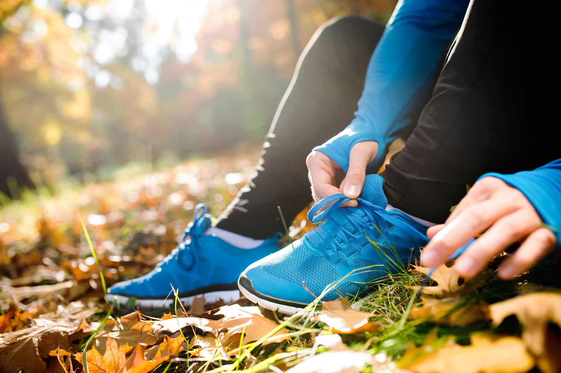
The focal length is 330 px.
(1) What distance separates the blue athletic sneaker seen at 337,254 from the camera?
Solution: Depth: 423mm.
